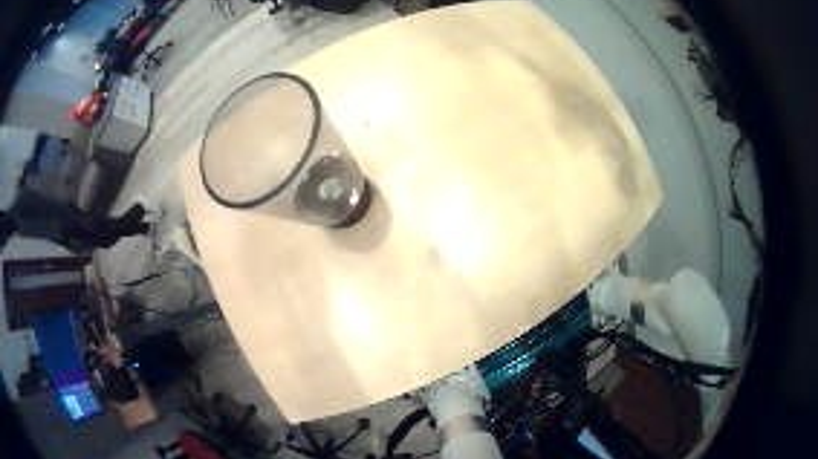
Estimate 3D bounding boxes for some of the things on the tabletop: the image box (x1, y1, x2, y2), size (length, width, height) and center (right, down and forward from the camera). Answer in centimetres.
1. clear drinking glass: [199, 72, 370, 228], [13.7, 12.2, 25.3], [-12.3, -6.5, 25.3] cm

